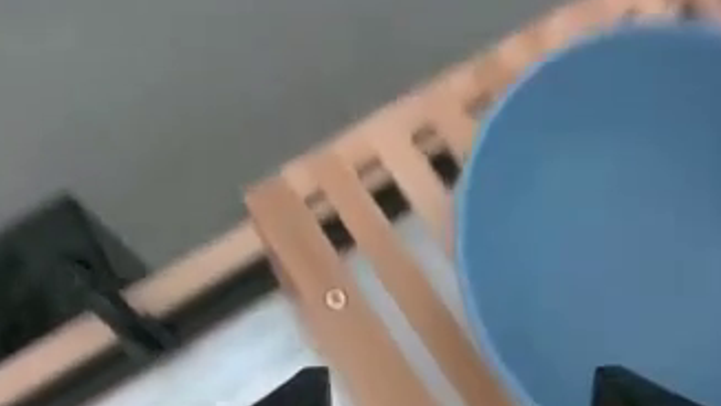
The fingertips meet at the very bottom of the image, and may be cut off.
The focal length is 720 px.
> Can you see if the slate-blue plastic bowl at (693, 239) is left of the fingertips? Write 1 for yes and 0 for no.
0
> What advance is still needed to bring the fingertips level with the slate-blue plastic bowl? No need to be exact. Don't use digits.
one hundred fifty-two millimetres
